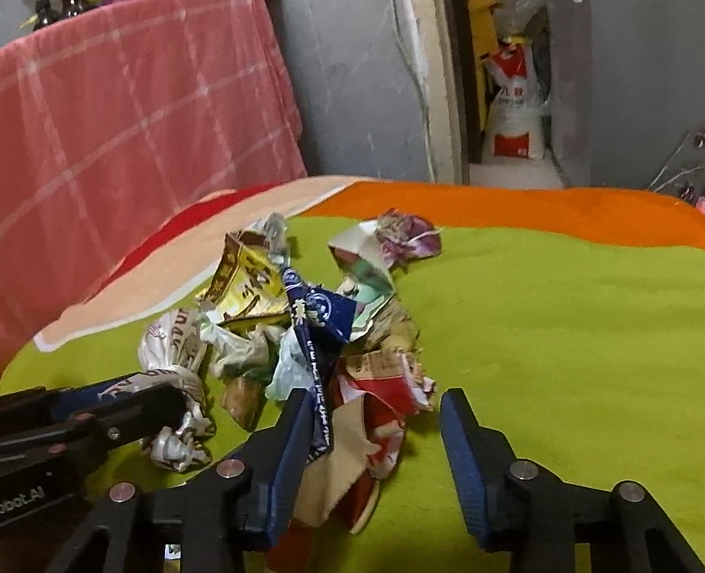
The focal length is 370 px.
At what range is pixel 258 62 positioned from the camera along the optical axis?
454 mm

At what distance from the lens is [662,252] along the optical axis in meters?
0.151

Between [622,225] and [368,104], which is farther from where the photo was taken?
[368,104]

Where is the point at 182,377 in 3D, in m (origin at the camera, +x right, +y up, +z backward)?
(-0.076, -0.040, -0.150)

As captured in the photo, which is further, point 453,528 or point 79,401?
point 79,401

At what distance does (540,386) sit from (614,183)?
0.997 metres

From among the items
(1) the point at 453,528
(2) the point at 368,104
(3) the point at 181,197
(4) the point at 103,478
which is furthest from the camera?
(2) the point at 368,104

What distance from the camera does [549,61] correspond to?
1.061 meters

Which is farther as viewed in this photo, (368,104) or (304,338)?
(368,104)

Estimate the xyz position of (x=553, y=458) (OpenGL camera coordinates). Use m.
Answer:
(0.066, -0.057, -0.101)

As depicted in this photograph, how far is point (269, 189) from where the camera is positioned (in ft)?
1.083

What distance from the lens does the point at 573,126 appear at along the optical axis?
3.035 feet

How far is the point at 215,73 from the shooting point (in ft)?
1.266

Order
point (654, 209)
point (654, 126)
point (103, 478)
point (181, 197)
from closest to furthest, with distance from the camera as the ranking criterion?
point (103, 478) → point (654, 209) → point (181, 197) → point (654, 126)

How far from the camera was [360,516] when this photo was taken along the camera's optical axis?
0.343 feet

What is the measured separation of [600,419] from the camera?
0.104 m

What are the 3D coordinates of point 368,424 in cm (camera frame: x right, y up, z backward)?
(0.5, -4.2, -10.8)

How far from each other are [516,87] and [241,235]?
55.34 inches

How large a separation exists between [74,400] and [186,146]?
12.77 inches

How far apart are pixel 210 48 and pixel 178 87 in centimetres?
8.0

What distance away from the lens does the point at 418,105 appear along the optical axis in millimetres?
564

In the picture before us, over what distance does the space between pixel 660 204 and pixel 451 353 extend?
0.630 feet

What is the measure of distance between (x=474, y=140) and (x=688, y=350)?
4.665 ft
